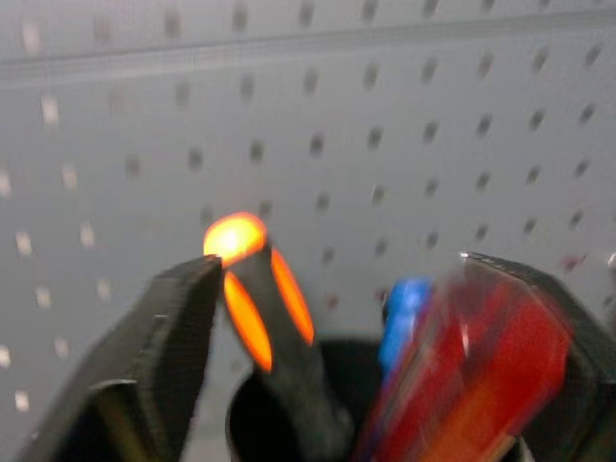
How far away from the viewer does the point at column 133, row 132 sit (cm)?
It's roughly 16.7 cm from the lens.

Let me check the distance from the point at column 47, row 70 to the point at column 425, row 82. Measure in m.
Straight line: 0.164 m.

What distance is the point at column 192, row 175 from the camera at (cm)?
17.7 cm.

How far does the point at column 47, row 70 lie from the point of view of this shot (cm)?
Its depth is about 15.5 cm.

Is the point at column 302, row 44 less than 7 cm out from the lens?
no

